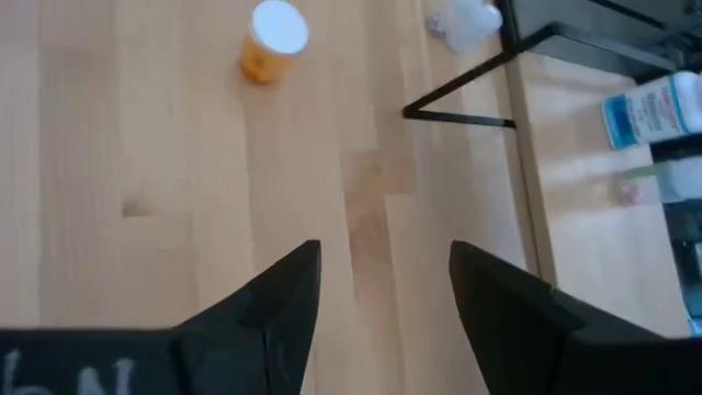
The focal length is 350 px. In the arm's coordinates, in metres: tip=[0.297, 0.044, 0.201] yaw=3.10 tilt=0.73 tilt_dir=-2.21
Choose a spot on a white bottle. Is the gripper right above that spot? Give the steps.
White bottle: pixel (654, 113)
Where the gripper would land: (245, 268)
Gap right in the image ≈ 0.294 m
Gap up in the image ≈ 0.127 m
Image right, in the arm's axes = (cos(yaw), sin(yaw)) = (cos(3.10), sin(3.10)) = (-0.999, 0.042)
Image up, in the arm's axes = (-sin(yaw), cos(yaw)) = (-0.042, -0.999)
Move = gap right × image right + gap up × image up = 0.294 × (-0.999, 0.042) + 0.127 × (-0.042, -0.999) = (-0.299, -0.115) m
New position = tip + move = (0.297, 0.044) + (-0.299, -0.115) = (-0.002, -0.071) m
Distance to move = √((-0.299)² + (-0.115)²) = 0.320 m
Lined up (within 0.02 m)? 0.320 ≥ 0.02, so no
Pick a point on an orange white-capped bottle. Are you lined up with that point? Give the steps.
Orange white-capped bottle: pixel (276, 38)
Where the gripper would land: (245, 268)
Gap right in the image ≈ -0.001 m
Gap up in the image ≈ 0.173 m
Image right, in the arm's axes = (cos(yaw), sin(yaw)) = (cos(3.10), sin(3.10)) = (-0.999, 0.042)
Image up, in the arm's axes = (-sin(yaw), cos(yaw)) = (-0.042, -0.999)
Move = gap right × image right + gap up × image up = -0.001 × (-0.999, 0.042) + 0.173 × (-0.042, -0.999) = (-0.006, -0.173) m
New position = tip + move = (0.297, 0.044) + (-0.006, -0.173) = (0.291, -0.129) m
Distance to move = √((-0.006)² + (-0.173)²) = 0.173 m
Lined up (within 0.02 m)? 0.173 ≥ 0.02, so no
